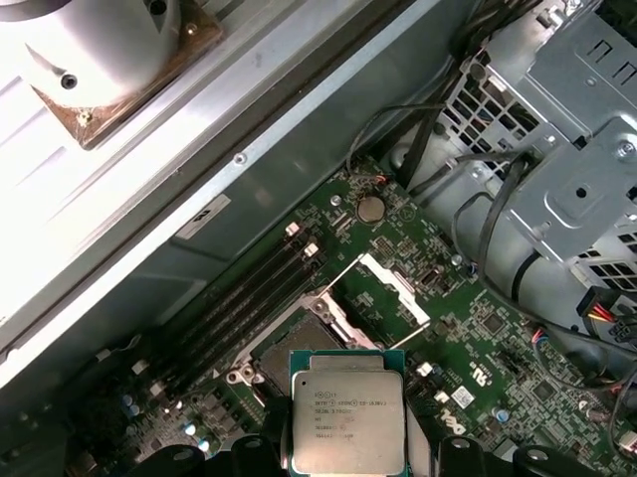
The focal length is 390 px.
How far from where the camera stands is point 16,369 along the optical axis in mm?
150

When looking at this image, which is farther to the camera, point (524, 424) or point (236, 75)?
point (236, 75)

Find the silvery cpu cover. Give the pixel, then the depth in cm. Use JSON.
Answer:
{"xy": [403, 292], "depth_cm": 29.0}

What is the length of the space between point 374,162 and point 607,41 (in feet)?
0.517

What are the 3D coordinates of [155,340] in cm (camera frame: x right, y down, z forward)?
(-12.3, 7.3, 29.6)

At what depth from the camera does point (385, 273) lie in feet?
0.959

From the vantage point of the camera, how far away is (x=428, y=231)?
299mm

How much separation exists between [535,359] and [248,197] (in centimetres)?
23.5

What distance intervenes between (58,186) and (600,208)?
398mm

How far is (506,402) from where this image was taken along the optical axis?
281 millimetres

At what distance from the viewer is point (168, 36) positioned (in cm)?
32.3

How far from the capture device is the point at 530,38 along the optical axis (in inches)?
8.97

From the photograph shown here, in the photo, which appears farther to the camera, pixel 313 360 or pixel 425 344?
pixel 425 344

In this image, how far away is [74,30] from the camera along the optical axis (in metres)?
0.264

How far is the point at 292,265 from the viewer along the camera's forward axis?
296mm

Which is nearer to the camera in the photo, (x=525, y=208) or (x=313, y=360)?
(x=313, y=360)

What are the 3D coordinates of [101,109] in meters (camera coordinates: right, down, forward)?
(-0.186, -0.115, 0.332)

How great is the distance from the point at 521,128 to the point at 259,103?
0.176 m
